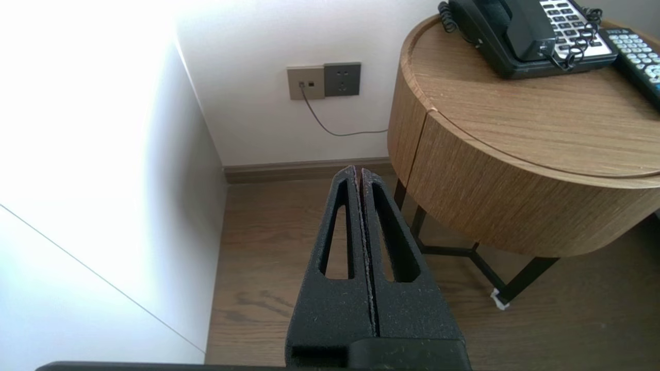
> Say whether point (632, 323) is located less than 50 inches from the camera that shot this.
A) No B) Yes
B
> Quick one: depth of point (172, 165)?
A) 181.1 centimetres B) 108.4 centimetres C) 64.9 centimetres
C
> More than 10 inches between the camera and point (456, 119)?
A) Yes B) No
A
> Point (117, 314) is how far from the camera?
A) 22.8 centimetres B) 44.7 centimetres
B
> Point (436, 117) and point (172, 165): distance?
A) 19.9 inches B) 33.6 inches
A
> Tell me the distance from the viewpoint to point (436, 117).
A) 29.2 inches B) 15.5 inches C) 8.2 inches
B
